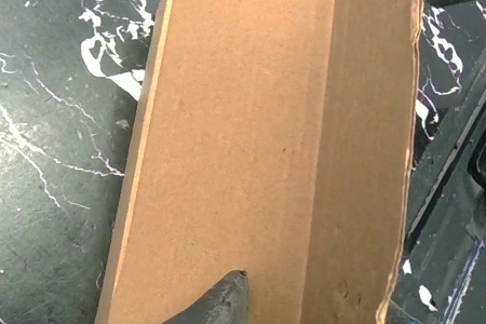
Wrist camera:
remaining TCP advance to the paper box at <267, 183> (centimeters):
3.3
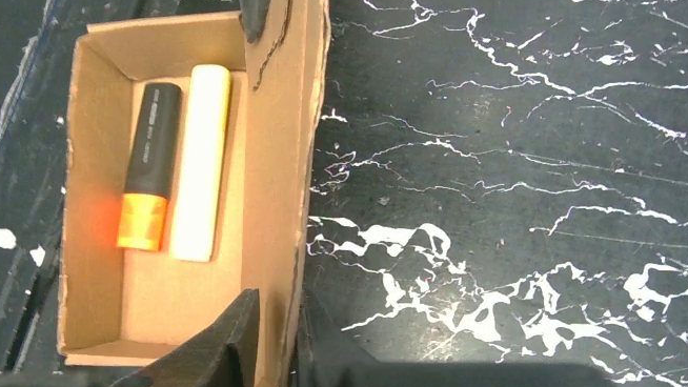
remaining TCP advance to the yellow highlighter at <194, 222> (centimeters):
9.9
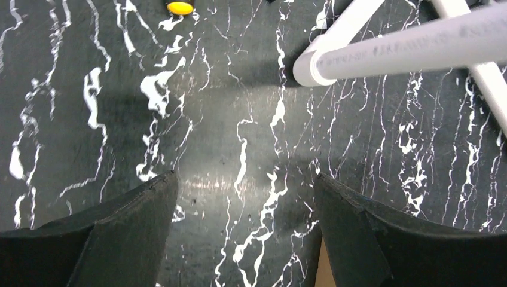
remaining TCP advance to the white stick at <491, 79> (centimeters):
19.9
